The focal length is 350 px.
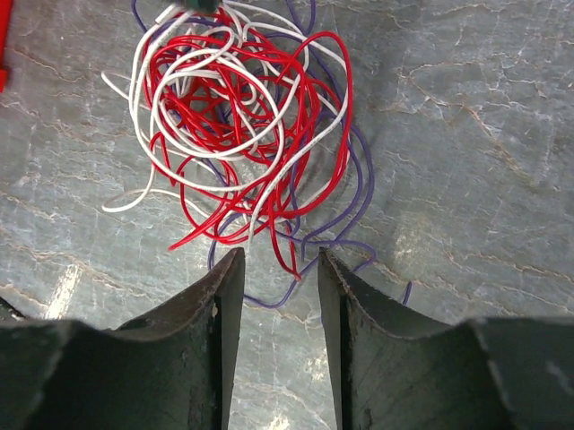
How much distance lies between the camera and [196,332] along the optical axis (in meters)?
0.07

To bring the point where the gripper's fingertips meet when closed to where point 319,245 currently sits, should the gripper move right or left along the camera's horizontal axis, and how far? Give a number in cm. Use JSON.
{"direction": "right", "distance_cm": 2.1}

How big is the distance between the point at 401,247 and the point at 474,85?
8.5cm

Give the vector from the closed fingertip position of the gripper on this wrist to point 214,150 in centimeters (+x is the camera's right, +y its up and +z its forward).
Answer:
(-2.9, 4.7, 0.8)

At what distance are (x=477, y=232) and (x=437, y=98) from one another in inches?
2.68

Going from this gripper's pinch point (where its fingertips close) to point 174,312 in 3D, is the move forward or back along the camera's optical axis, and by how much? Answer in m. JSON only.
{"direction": "back", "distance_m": 0.066}

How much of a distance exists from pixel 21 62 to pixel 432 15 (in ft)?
0.80

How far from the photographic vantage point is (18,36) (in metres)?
0.22

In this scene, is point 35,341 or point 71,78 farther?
point 71,78

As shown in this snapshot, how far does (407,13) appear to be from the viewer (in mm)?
168

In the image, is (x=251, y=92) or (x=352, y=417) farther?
(x=251, y=92)

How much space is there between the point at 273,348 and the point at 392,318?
138mm

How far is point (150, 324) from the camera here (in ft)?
0.24

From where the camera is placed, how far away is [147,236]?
0.21 m

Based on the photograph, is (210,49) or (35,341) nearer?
(35,341)

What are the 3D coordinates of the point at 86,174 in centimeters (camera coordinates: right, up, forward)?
(-12.5, 2.6, 21.8)

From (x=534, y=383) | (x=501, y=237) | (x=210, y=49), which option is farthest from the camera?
(x=501, y=237)

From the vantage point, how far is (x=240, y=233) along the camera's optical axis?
0.633 feet

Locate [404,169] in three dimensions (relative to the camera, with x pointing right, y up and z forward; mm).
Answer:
(59, 23, 175)

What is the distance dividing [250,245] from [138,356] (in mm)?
152

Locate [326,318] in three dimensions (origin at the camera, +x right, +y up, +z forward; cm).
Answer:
(1.5, -3.7, 12.7)

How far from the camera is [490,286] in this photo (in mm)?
172

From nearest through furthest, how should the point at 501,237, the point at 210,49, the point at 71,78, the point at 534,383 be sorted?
the point at 534,383 < the point at 210,49 < the point at 501,237 < the point at 71,78

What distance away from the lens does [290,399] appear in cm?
20.2

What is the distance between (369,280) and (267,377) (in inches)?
3.29

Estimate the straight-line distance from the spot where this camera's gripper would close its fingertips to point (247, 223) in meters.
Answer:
0.05

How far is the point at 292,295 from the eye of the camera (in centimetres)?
19.5
